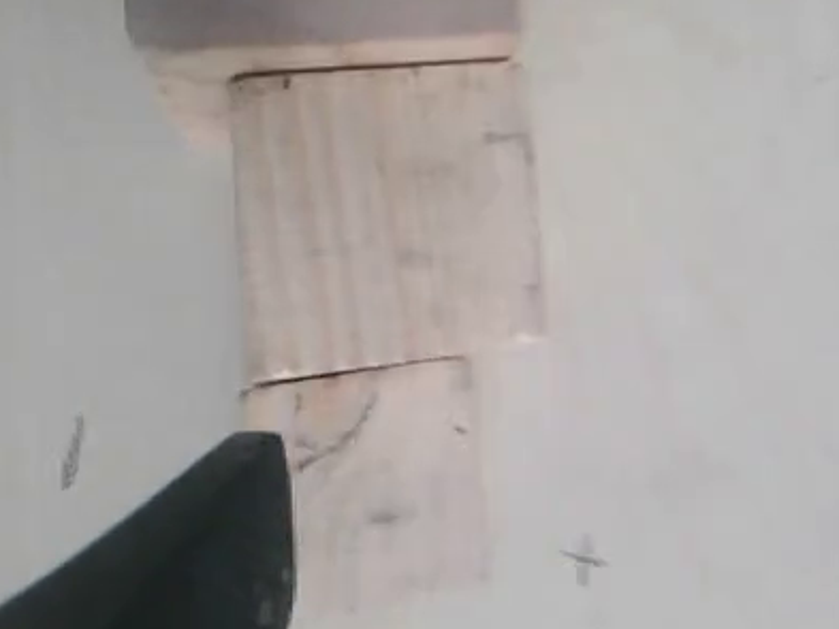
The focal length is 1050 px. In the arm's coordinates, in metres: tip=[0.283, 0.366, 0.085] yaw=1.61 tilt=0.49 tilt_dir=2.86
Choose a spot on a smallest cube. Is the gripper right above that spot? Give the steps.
Smallest cube: pixel (389, 480)
Where the gripper would land: (478, 420)
Offset right in the image ≈ -0.019 m
Offset up in the image ≈ -0.005 m
Image right, in the arm's axes = (cos(yaw), sin(yaw)) = (cos(1.61), sin(1.61)) = (-0.039, 0.999)
Image up, in the arm's axes = (-sin(yaw), cos(yaw)) = (-0.999, -0.039)
Move = offset right × image right + offset up × image up = -0.019 × (-0.039, 0.999) + (-0.005) × (-0.999, -0.039) = (0.006, -0.019) m
Goal = tip + move = (0.283, 0.366) + (0.006, -0.019) = (0.289, 0.347) m
Distance to move = √(0.006² + (-0.019)²) = 0.01992 m
Lined up (within 0.02 m)? 0.01992 < 0.02, so yes
